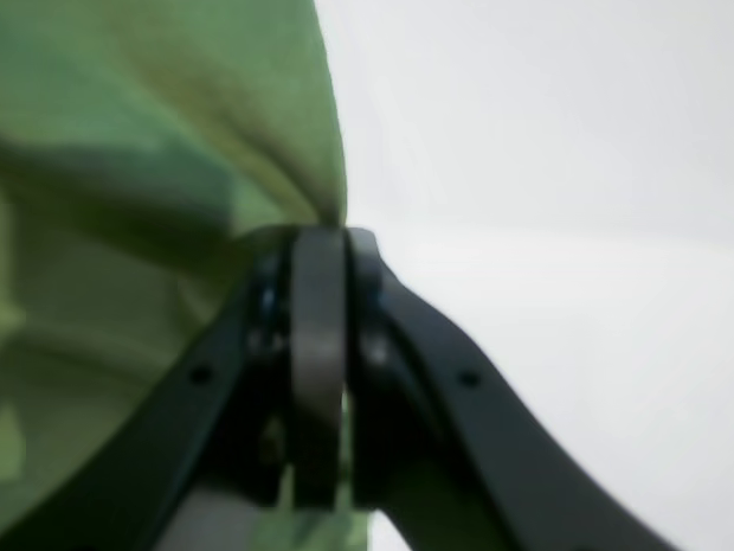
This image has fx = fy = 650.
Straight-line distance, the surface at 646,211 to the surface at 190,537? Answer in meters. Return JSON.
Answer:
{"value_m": 0.178}
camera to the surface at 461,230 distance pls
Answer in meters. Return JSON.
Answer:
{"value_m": 0.184}
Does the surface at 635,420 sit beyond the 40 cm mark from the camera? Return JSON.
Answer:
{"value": false}
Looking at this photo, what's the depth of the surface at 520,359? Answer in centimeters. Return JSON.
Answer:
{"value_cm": 19.9}
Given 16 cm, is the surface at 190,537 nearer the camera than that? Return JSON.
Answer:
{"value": true}
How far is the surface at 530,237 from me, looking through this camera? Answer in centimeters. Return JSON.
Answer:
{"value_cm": 19.2}
